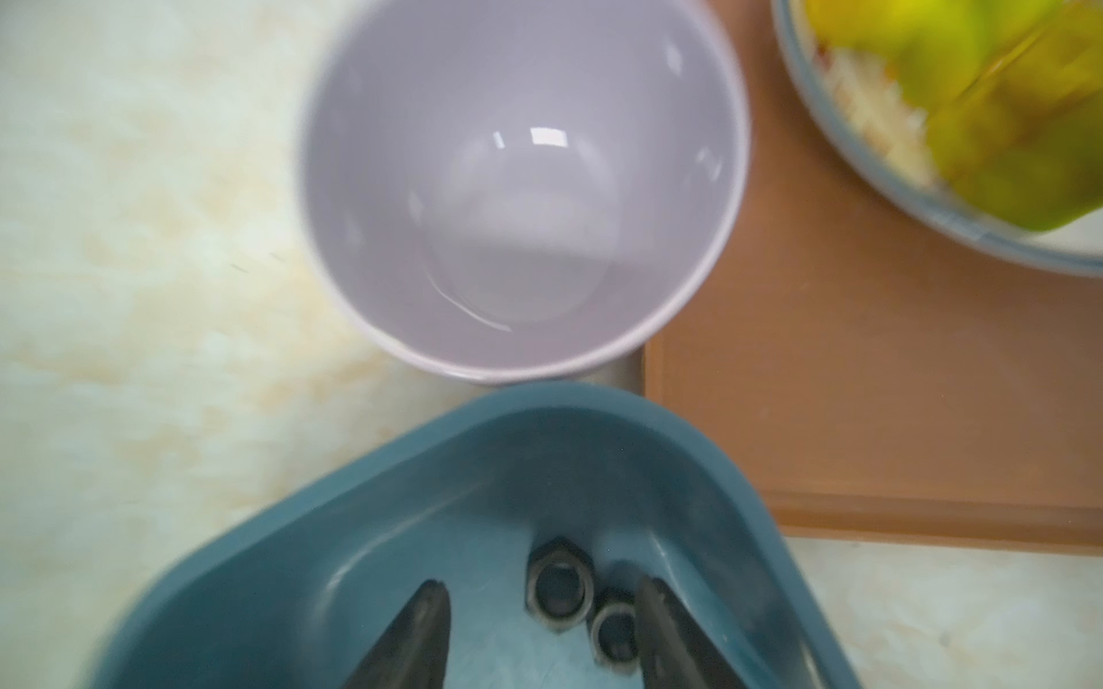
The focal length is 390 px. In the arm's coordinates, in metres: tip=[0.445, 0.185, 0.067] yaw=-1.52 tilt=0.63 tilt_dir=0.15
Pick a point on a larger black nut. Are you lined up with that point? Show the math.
Larger black nut: pixel (560, 568)
Going straight down, the gripper lands at: (555, 539)
Offset right in the image ≈ 0.002 m
Offset up in the image ≈ -0.009 m
Image right, in the arm's axes = (cos(yaw), sin(yaw)) = (cos(-1.52), sin(-1.52)) = (0.051, -0.999)
Image up, in the arm's axes = (-sin(yaw), cos(yaw)) = (0.999, 0.051)
Move = offset right · image right + offset up · image up = 0.002 · (0.051, -0.999) + (-0.009) · (0.999, 0.051) = (-0.009, -0.002) m
New position = tip + move = (0.445, 0.185) + (-0.009, -0.002) = (0.436, 0.183) m
Distance to move = √((-0.009)² + (-0.002)²) = 0.009 m
Lined up (within 0.02 m)? 0.009 < 0.02, so yes
